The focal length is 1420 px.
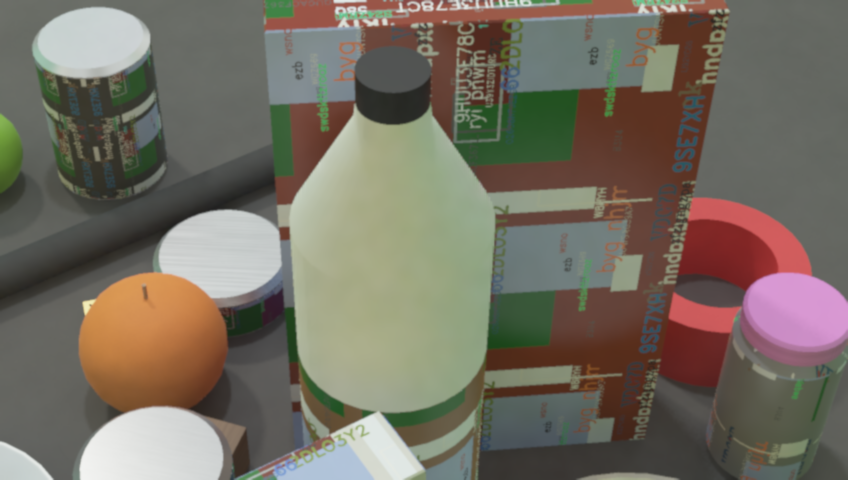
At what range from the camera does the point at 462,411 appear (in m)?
0.65

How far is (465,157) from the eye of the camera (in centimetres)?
65.4

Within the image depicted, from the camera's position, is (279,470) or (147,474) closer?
(279,470)

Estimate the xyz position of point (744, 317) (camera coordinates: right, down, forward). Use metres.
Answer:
(0.165, 0.040, 0.733)

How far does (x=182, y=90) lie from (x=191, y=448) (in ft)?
1.42

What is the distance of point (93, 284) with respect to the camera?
0.90 m

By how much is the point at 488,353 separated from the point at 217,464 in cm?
16.3

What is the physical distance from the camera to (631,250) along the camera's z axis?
708 millimetres

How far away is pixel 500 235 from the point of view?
2.268 ft

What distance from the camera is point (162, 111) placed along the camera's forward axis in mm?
1025

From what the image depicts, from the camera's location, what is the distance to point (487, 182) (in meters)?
0.67

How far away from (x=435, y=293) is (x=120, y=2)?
2.061ft

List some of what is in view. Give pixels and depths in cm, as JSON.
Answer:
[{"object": "bottle", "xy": [394, 274], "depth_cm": 57.4}, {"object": "jar", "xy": [778, 377], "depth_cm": 72.7}]

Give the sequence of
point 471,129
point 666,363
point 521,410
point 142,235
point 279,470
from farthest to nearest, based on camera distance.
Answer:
point 142,235
point 666,363
point 521,410
point 471,129
point 279,470

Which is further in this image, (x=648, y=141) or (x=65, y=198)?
(x=65, y=198)

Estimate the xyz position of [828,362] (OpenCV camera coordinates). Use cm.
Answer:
(20.7, 6.3, 72.8)

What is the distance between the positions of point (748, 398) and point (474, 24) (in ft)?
0.89

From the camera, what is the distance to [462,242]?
22.94 inches
